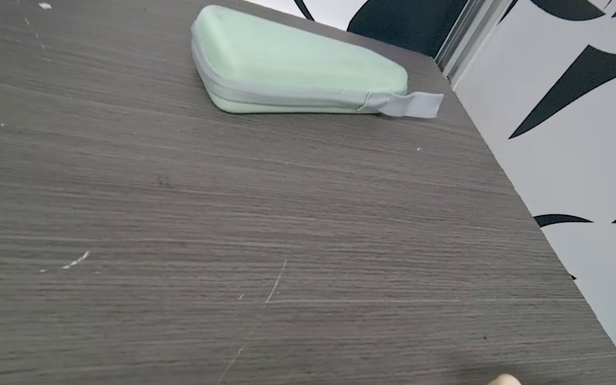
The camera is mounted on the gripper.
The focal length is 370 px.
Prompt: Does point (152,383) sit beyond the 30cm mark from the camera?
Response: no

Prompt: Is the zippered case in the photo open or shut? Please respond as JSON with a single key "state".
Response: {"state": "shut"}

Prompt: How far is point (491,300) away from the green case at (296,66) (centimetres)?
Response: About 19.2cm, straight-line.

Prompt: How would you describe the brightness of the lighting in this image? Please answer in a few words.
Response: Moderately bright and fairly even.

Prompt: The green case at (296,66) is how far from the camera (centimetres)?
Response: It's roughly 25.6cm from the lens.

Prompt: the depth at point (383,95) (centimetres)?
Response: Roughly 30.0cm.

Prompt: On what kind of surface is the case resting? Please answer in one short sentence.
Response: It is resting on a dark grey-brown surface with a wood-grain pattern and some light scratches.

